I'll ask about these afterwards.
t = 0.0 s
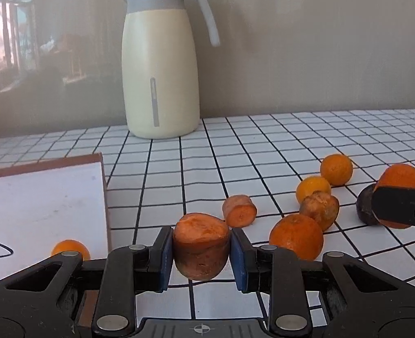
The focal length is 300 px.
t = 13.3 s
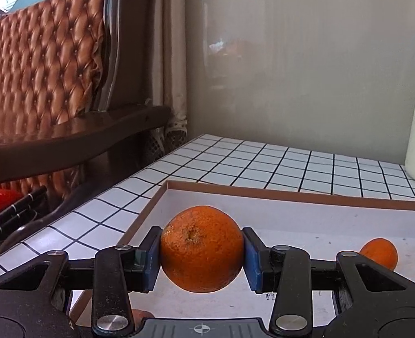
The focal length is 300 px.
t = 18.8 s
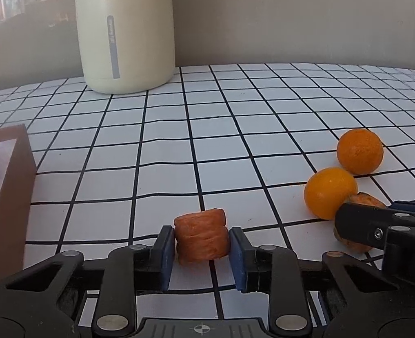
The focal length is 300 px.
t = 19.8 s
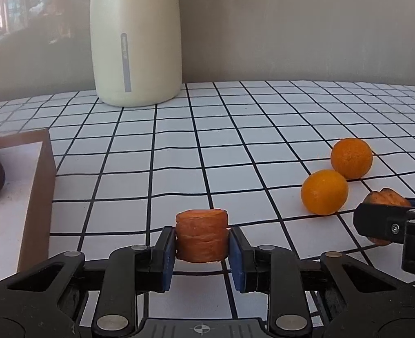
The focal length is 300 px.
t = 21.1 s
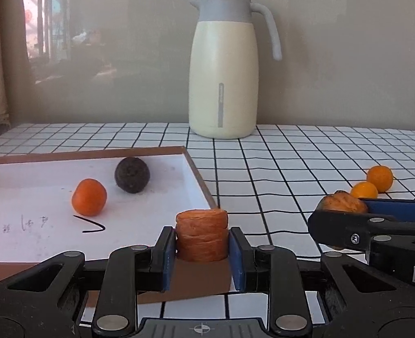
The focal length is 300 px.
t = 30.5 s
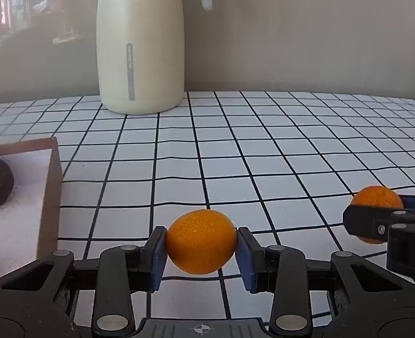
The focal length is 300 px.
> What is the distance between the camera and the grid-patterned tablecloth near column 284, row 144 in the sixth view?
The z-distance from the camera to the grid-patterned tablecloth near column 284, row 144 in the sixth view is 360 millimetres.
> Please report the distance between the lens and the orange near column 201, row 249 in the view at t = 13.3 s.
The camera's distance to the orange near column 201, row 249 in the view at t = 13.3 s comes out to 123 millimetres.
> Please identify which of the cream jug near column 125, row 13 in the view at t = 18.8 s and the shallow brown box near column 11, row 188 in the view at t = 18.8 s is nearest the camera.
Of the cream jug near column 125, row 13 in the view at t = 18.8 s and the shallow brown box near column 11, row 188 in the view at t = 18.8 s, the one in front from the camera's view is the shallow brown box.
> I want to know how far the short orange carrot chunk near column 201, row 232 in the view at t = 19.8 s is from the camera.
Relative to the camera, the short orange carrot chunk near column 201, row 232 in the view at t = 19.8 s sits at a depth of 134 millimetres.
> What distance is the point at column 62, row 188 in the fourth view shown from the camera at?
From the lens, the point at column 62, row 188 in the fourth view shown is about 246 millimetres away.
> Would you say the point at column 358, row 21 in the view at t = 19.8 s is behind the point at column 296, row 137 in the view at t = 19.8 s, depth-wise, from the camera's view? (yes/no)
Yes.
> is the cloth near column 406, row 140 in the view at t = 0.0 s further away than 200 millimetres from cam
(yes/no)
Yes.
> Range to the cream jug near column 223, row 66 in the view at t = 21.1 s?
The cream jug near column 223, row 66 in the view at t = 21.1 s is at a depth of 511 millimetres.
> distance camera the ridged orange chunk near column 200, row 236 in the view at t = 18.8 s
The camera depth at the ridged orange chunk near column 200, row 236 in the view at t = 18.8 s is 138 millimetres.
